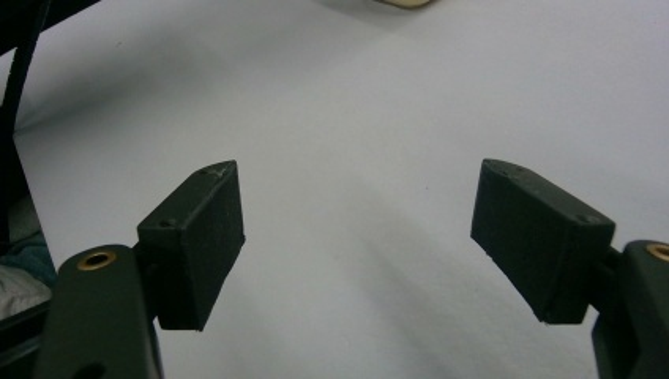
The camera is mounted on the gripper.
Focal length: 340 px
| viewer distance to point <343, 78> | 26cm |
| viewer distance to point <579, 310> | 8cm |
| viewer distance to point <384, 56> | 26cm |
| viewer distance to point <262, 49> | 31cm |
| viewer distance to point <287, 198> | 20cm |
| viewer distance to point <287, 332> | 16cm |
